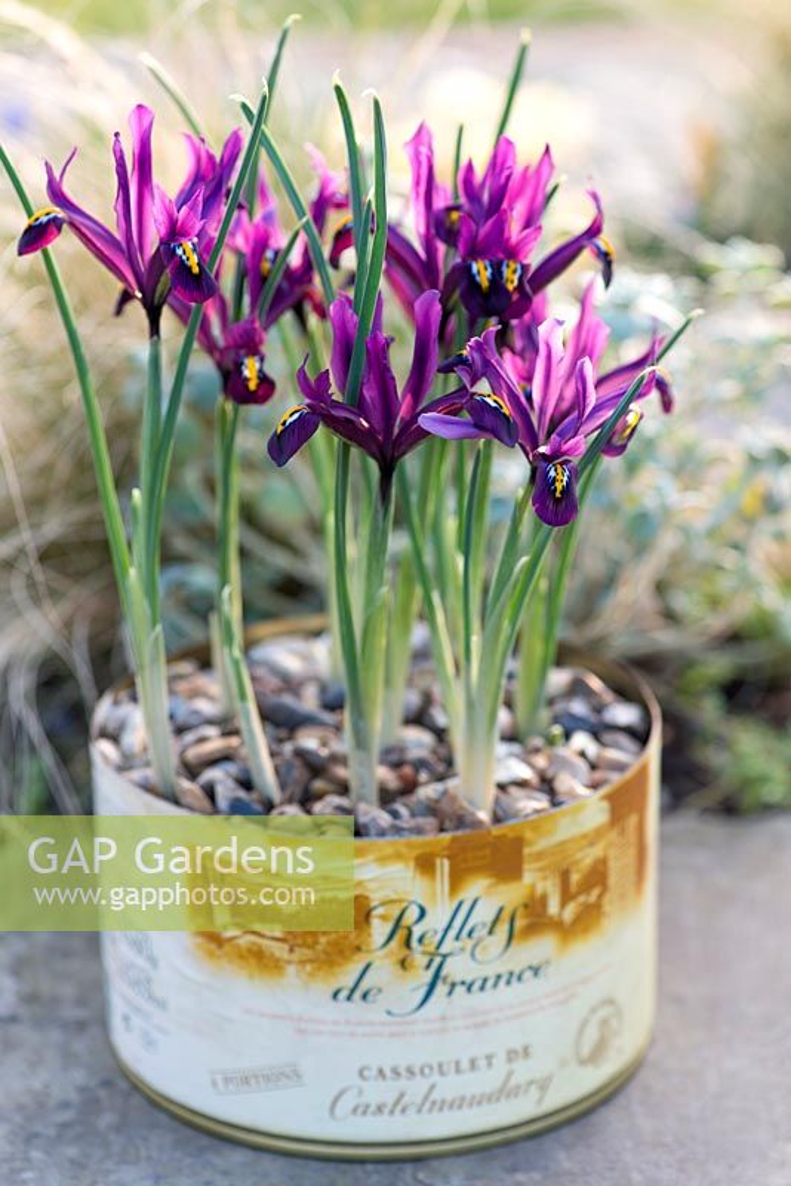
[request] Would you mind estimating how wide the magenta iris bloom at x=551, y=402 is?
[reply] 61 millimetres
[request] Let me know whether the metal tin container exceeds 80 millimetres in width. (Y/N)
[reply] Y
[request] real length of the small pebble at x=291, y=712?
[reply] 23 millimetres
